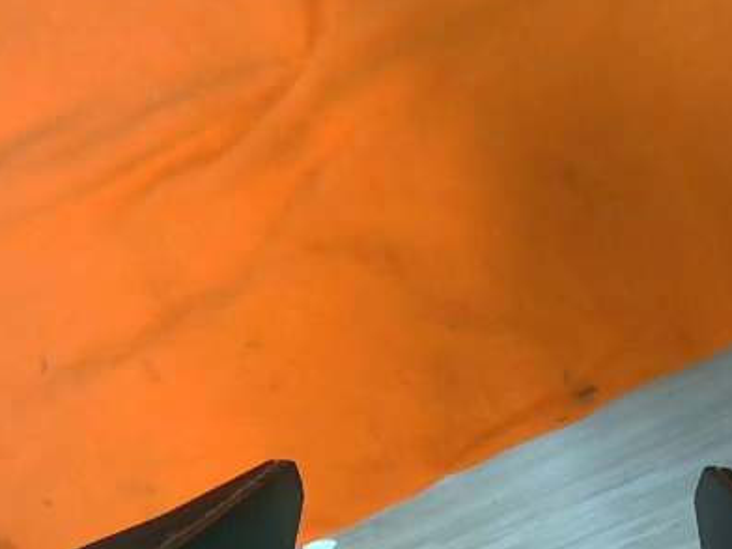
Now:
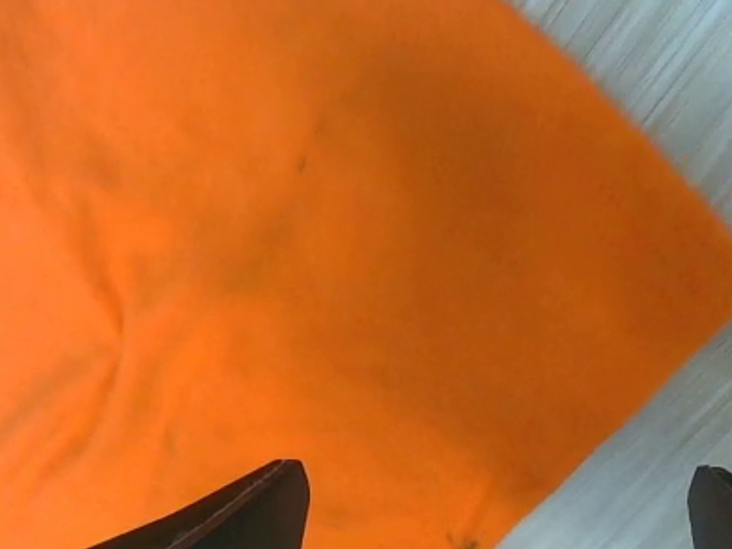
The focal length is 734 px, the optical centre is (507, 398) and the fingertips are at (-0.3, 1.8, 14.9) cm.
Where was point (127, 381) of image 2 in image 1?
[297, 100]
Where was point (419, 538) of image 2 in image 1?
[533, 366]
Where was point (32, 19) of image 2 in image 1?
out of view
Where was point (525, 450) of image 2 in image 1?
[688, 308]
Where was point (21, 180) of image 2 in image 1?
out of view
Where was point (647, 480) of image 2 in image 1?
out of view
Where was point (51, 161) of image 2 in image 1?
out of view
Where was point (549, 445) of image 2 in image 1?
[717, 310]
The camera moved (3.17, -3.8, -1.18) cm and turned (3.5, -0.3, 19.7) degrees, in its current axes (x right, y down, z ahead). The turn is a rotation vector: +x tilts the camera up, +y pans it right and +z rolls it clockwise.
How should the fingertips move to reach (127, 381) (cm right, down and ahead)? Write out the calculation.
Match in image 1: (297, 100)
Lens distortion: small
Corrected for the turn = (297, 100) rotated by (-3.5, 0.3, -19.7) degrees = (226, 236)
Parallax in y = 236 − 381 = -145 px
Pixels from centre = 236 − 398 = -162 px
Depth = (focal length × move down − pixels from centre × move ahead) ÷ parallax = (734 × (-3.8) − (-162) × (-1.18)) ÷ (-145) = (-2789.2 − 191.16) ÷ (-145) = -2980.36 ÷ (-145) = 20.6 cm
Right of the camera = (x − centre x) × depth ÷ focal length = (127 − 507) × 20.6 ÷ 734 = -10.7 cm
Down from the camera = (y − centre y) × depth ÷ focal length = (381 − 398) × 20.6 ÷ 734 = -0.5 cm
From the fingertips = (right, down, depth) − fingertips = (-10.7, -0.5, 20.6) − (-0.3, 1.8, 14.9) = (-10.4, -2.3, 5.7) cm
Is that point where the fingertips would close? no
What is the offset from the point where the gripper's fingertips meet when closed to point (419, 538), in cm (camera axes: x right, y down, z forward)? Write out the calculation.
Match in image 1: (533, 366)
Lens distortion: small
Corrected for the turn = (533, 366) rotated by (-3.5, 0.3, -19.7) degrees = (532, 402)
Parallax in y = 402 − 538 = -136 px
Pixels from centre = 402 − 398 = 4 px
Depth = (focal length × move down − pixels from centre × move ahead) ÷ parallax = (734 × (-3.8) − 4 × (-1.18)) ÷ (-136) = (-2789.2 − (-4.72)) ÷ (-136) = -2784.48 ÷ (-136) = 20.5 cm
Right of the camera = (x − centre x) × depth ÷ focal length = (419 − 507) × 20.5 ÷ 734 = -2.5 cm
Down from the camera = (y − centre y) × depth ÷ focal length = (538 − 398) × 20.5 ÷ 734 = 3.9 cm
From the fingertips = (right, down, depth) − fingertips = (-2.5, 3.9, 20.5) − (-0.3, 1.8, 14.9) = (-2.2, 2.1, 5.6) cm
Is that point where the fingertips would close? no
